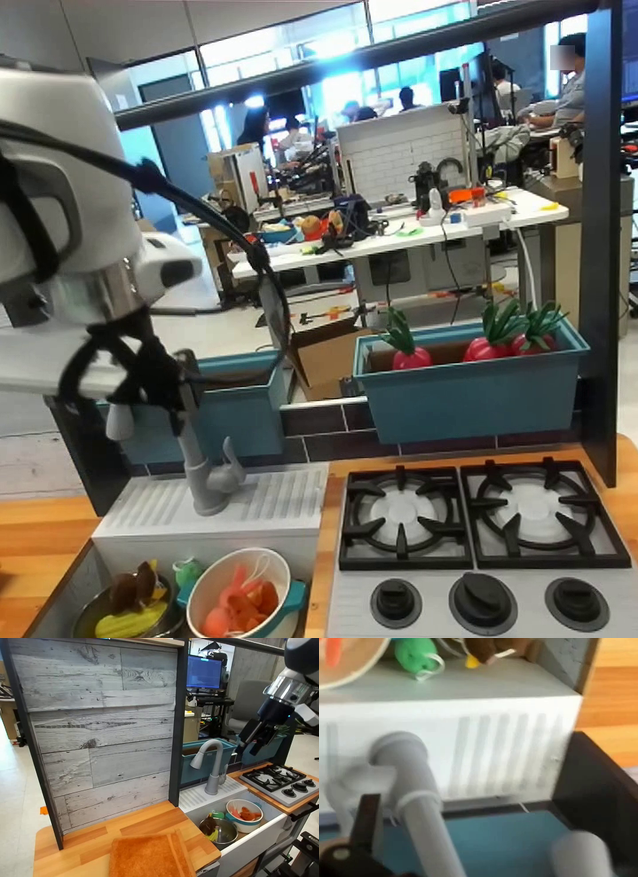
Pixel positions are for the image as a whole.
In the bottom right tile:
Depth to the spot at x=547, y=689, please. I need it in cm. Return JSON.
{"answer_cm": 40}
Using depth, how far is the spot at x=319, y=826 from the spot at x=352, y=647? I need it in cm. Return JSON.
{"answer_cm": 16}
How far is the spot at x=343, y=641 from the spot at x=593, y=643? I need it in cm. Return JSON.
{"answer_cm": 21}
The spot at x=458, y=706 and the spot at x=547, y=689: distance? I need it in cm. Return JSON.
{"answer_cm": 9}
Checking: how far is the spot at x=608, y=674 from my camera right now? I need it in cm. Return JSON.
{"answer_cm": 39}
